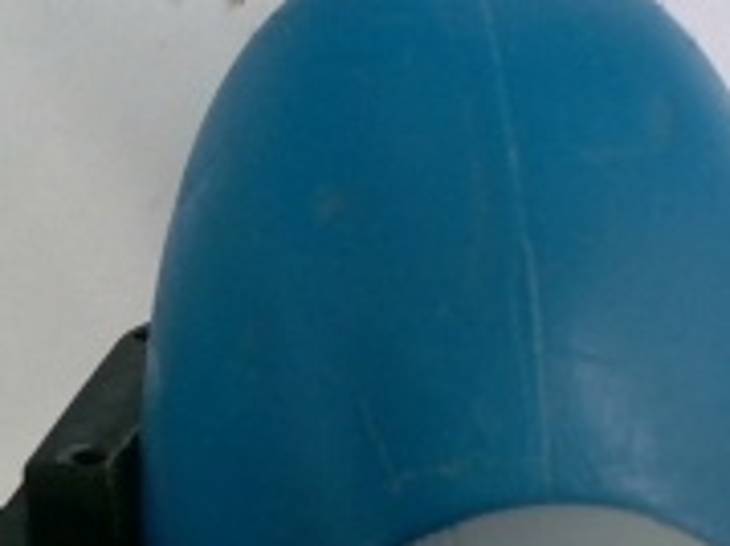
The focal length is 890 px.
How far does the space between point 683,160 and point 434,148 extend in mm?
22

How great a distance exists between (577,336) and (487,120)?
2.0 cm

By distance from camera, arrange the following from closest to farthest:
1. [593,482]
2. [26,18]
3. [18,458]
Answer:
[593,482], [26,18], [18,458]

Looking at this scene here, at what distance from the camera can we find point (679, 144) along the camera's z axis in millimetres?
78

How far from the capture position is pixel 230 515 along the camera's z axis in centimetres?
7.0

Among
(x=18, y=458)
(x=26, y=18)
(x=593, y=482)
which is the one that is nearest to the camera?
(x=593, y=482)

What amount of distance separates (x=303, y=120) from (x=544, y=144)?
0.068ft

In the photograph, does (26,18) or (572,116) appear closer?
(572,116)

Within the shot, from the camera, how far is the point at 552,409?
68 millimetres

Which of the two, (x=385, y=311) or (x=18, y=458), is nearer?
(x=385, y=311)

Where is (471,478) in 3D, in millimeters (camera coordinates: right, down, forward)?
(8, 16, 66)

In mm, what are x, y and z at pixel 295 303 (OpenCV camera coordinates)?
(-6, 3, 72)

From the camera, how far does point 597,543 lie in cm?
6.1

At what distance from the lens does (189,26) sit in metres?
0.23

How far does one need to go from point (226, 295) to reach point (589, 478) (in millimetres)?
33

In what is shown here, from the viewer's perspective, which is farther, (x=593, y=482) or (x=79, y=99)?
(x=79, y=99)

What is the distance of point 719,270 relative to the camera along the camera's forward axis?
0.248ft

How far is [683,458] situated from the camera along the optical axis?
0.07 metres

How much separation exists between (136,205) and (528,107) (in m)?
0.18

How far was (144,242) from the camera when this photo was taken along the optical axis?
23.9cm

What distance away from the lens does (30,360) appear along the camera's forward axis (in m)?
0.24

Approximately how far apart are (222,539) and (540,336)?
0.099 feet

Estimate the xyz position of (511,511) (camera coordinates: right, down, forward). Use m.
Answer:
(0.011, 0.018, 0.065)
